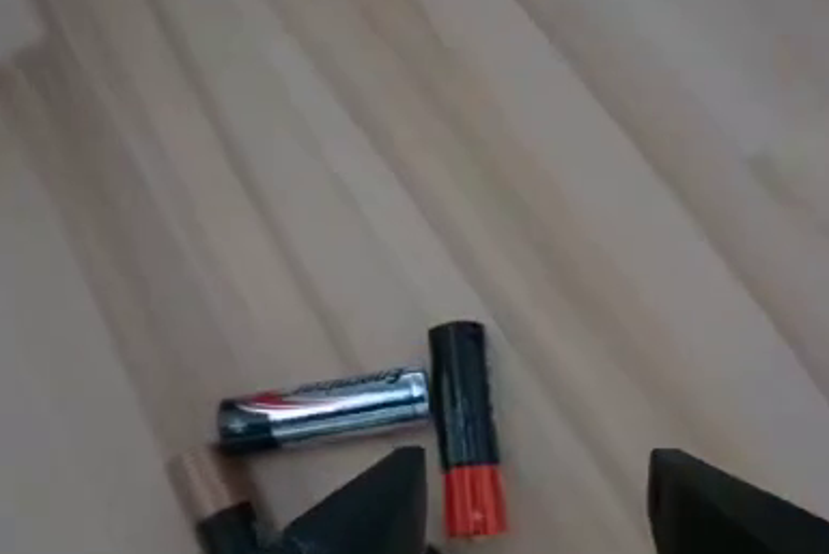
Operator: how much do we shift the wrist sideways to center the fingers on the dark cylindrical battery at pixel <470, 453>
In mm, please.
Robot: left: 11 millimetres
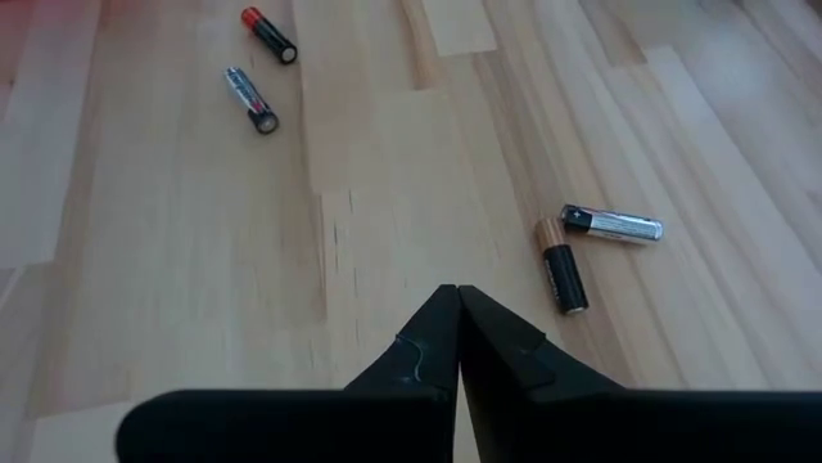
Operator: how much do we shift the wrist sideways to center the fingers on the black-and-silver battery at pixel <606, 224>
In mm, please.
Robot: right: 87 millimetres
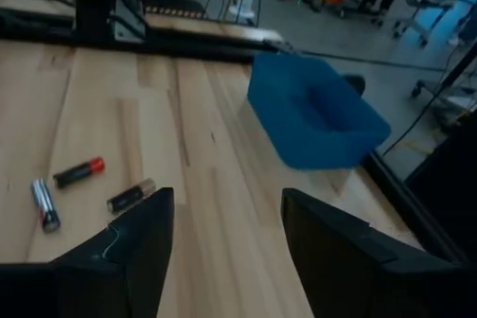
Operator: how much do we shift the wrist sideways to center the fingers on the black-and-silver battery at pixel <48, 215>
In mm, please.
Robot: left: 135 millimetres
